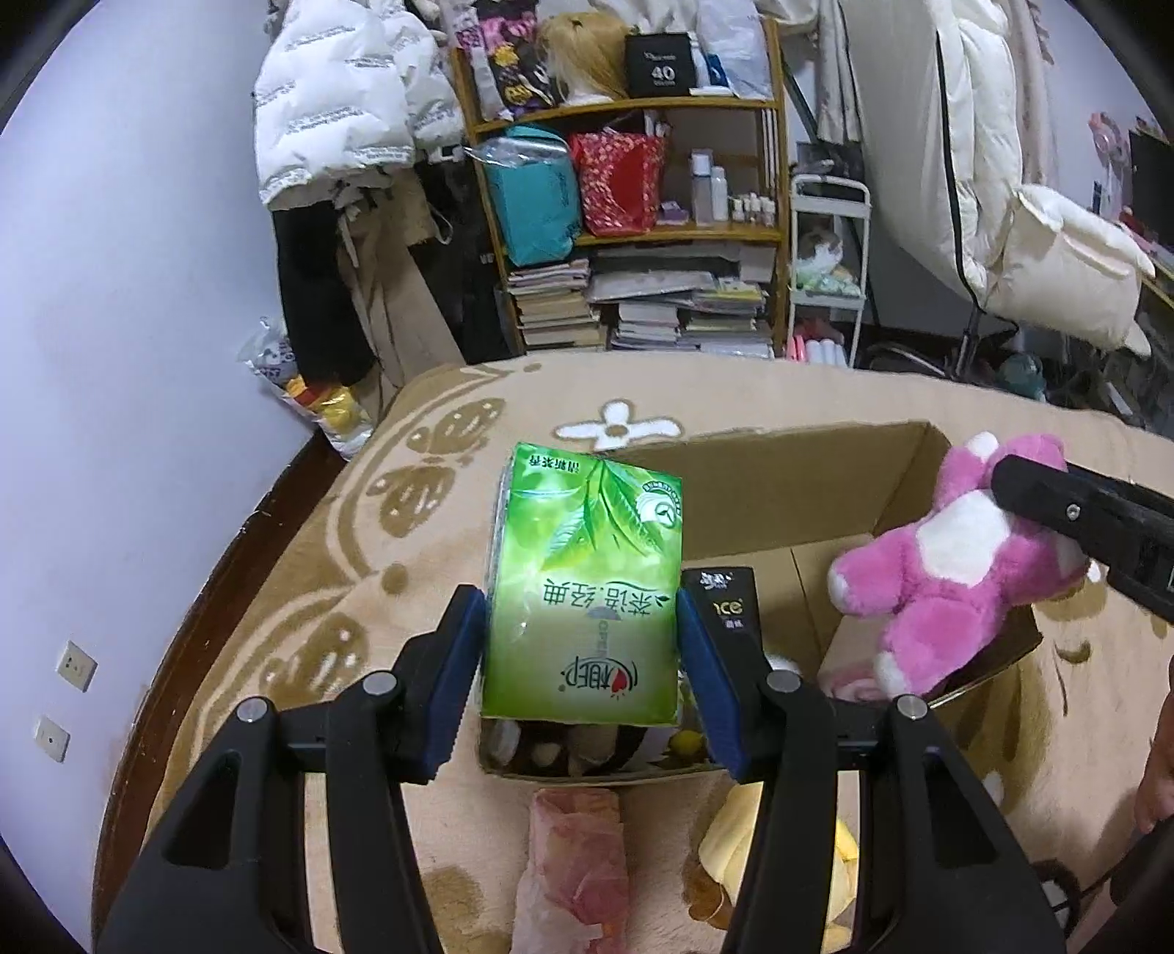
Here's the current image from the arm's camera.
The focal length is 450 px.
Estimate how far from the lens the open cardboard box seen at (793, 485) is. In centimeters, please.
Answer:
approximately 23.4 cm
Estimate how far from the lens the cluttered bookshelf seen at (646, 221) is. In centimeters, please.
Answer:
approximately 89.5 cm
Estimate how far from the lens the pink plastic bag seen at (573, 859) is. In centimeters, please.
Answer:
approximately 15.9 cm
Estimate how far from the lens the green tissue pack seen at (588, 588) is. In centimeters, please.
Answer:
approximately 10.8 cm
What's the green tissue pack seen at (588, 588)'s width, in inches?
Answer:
approximately 1.9 in
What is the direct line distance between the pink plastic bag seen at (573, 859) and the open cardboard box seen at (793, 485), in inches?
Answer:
approximately 9.0 in
